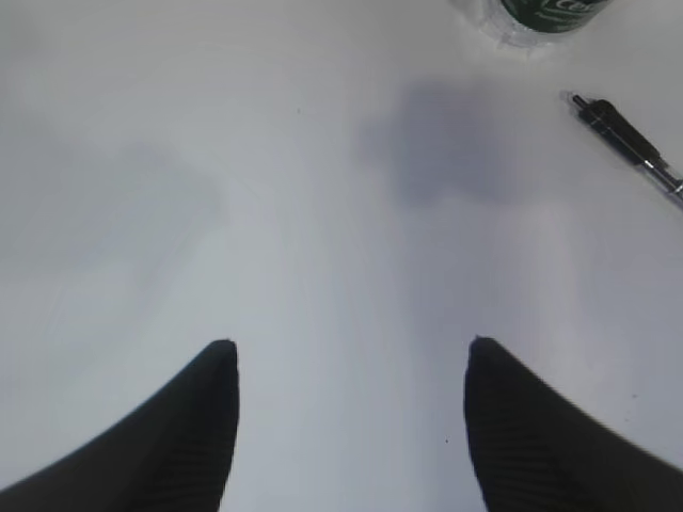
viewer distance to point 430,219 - 28.8 cm
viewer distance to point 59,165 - 28.0 cm
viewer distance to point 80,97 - 28.1 cm
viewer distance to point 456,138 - 28.9 cm
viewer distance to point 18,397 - 27.8 cm
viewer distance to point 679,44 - 29.6 cm
